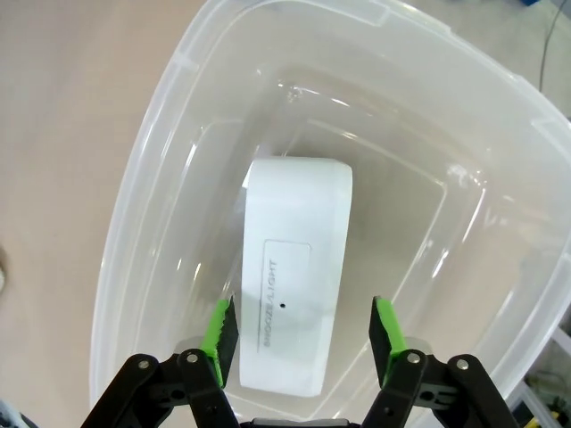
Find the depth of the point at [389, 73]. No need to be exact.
15 centimetres
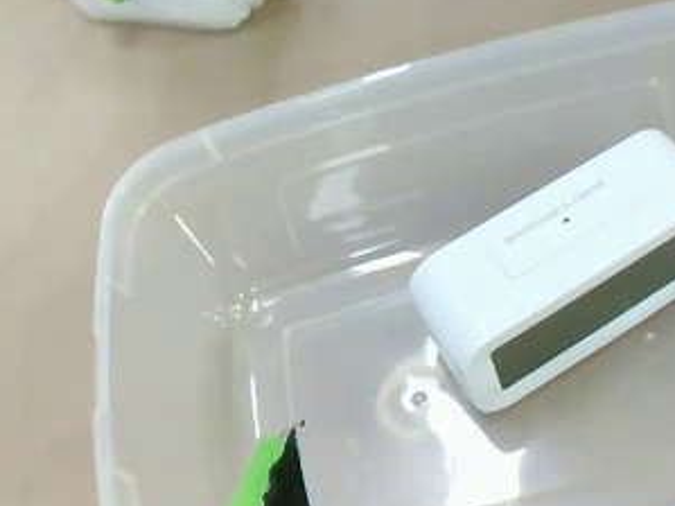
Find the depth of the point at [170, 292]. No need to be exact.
38 centimetres
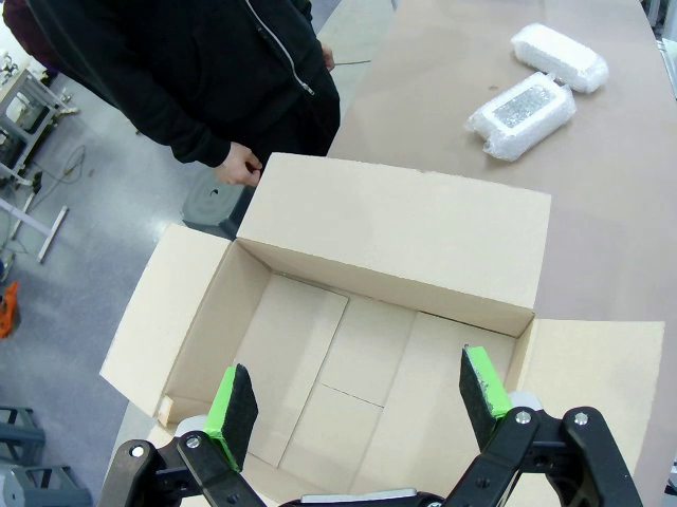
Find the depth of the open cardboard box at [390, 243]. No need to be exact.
39 centimetres
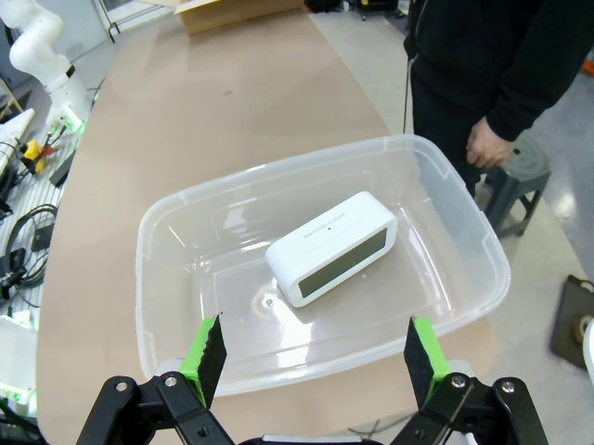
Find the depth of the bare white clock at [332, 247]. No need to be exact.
32 centimetres
